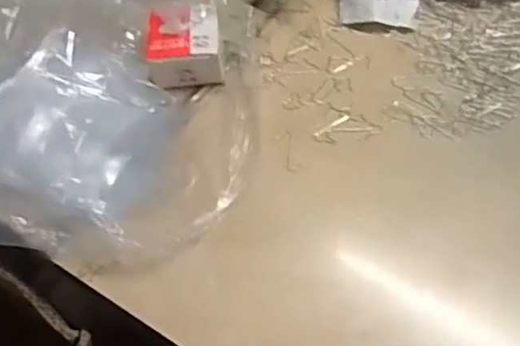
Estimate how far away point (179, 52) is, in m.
0.451
